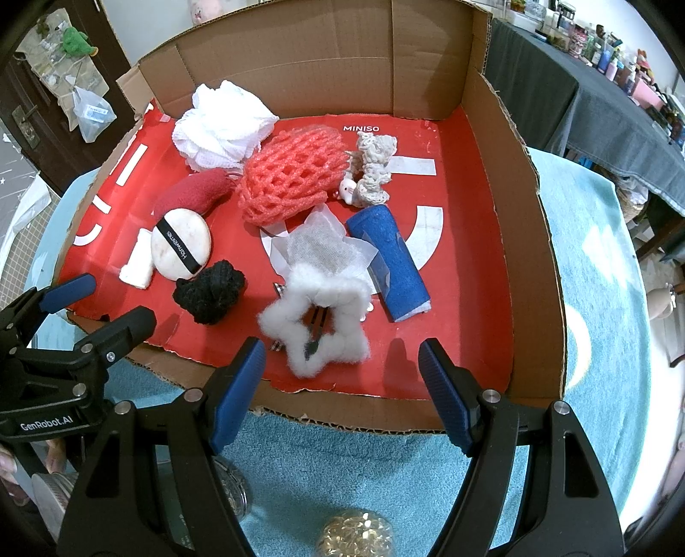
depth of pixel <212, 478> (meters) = 0.042
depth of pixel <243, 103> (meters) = 0.190
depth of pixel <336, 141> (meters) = 0.152
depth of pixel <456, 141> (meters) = 0.199
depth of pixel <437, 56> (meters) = 0.159
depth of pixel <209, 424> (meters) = 0.061
